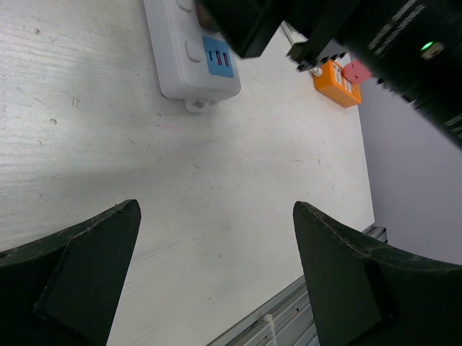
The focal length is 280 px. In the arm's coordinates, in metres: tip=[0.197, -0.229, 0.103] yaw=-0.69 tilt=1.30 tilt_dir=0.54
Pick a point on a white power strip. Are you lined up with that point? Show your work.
White power strip: at (198, 73)
Spot straight below the gripper: (126, 217)
Gap right in the image ≈ 0.030 m
Gap up in the image ≈ 0.117 m
Image right, in the arm's axes = (cos(yaw), sin(yaw)) = (cos(-0.69), sin(-0.69)) = (0.771, -0.637)
Image up, in the arm's axes = (-sin(yaw), cos(yaw)) = (0.637, 0.771)
Move = gap right * image right + gap up * image up = 0.030 * (0.771, -0.637) + 0.117 * (0.637, 0.771) = (0.098, 0.071) m
Goal = tip + move = (0.197, -0.229) + (0.098, 0.071) = (0.295, -0.158) m
Length of the move = sqrt(0.098^2 + 0.071^2) = 0.121 m
Lined up (within 0.02 m)? 0.121 >= 0.02, so no
